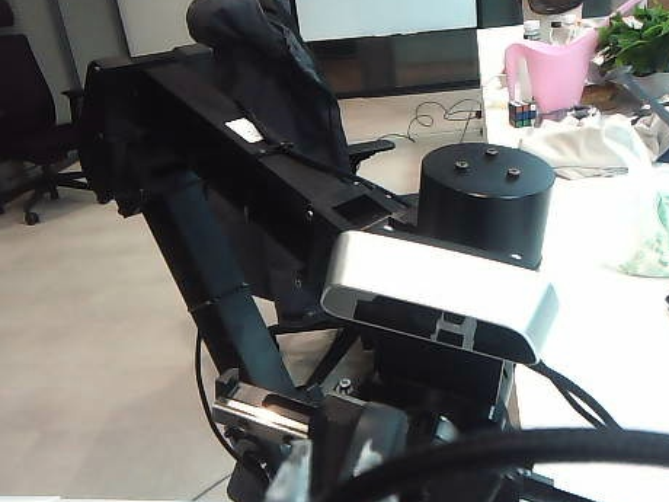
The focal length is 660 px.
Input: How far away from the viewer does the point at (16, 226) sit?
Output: roughly 145.3in
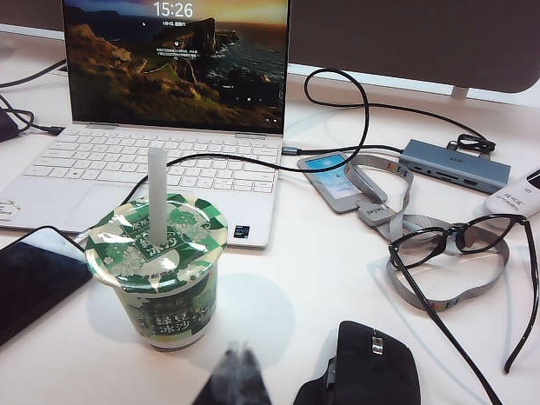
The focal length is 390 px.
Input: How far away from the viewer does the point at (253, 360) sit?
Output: roughly 11.6in
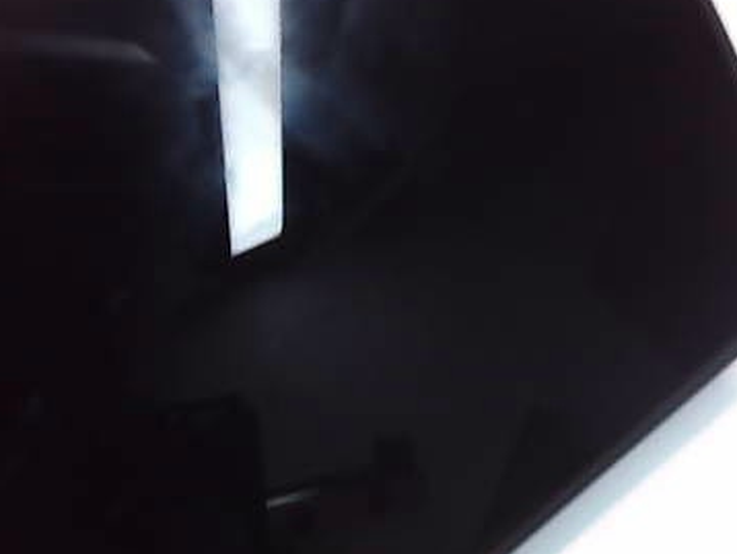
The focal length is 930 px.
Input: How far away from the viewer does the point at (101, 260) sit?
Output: roughly 4.6in
